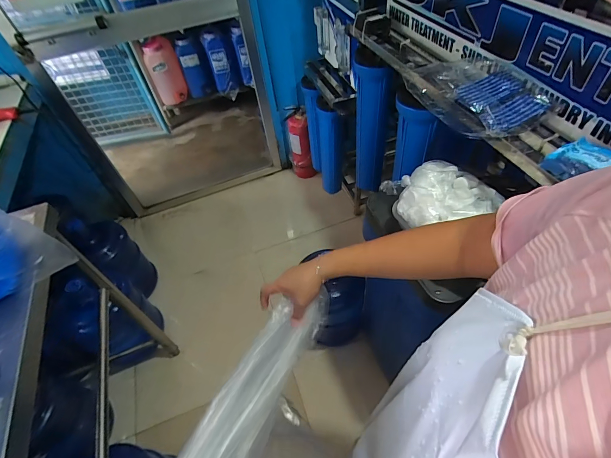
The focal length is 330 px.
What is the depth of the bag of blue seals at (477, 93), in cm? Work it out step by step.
Edges: (415, 98), (549, 98)
True size: about 25.3 cm
Size in the image = 549 - 415 = 134 px
Depth = focal length * true size / size in the image = 330 * 25.3 / 134 = 62.3 cm
